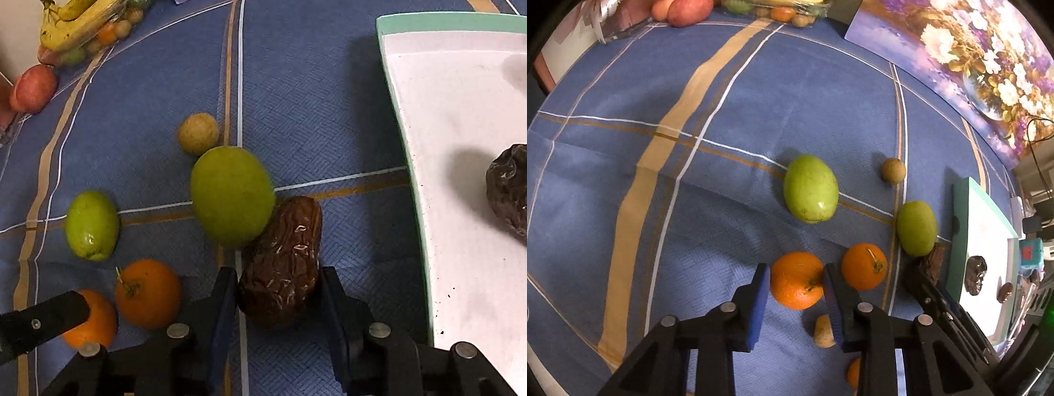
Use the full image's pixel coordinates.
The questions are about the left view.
Determine whether the green fruit at x=233, y=200 is wider than 82mm.
Answer: No
